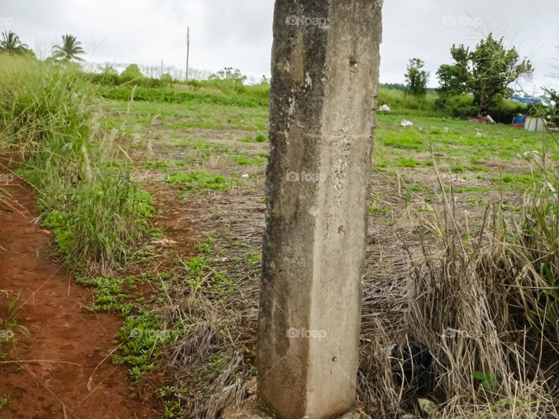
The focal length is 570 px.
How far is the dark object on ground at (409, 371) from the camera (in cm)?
296.5
